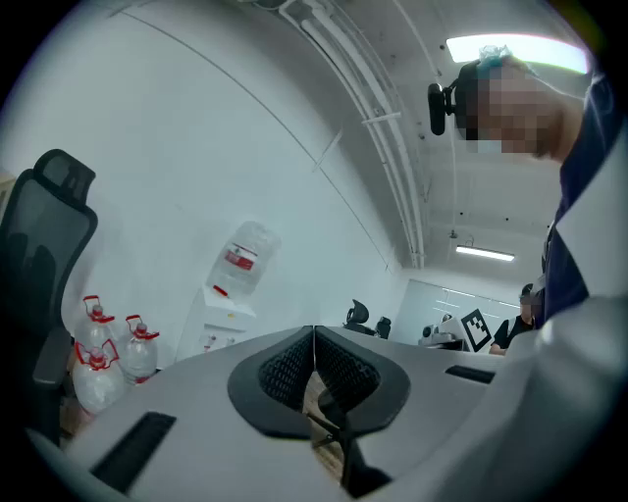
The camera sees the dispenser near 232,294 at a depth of 74 cm.
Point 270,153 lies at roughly 99 cm from the camera.
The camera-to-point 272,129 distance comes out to 95 cm.
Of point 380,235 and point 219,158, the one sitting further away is point 380,235.
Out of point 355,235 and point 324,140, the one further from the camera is point 355,235.
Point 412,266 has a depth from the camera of 358 cm.
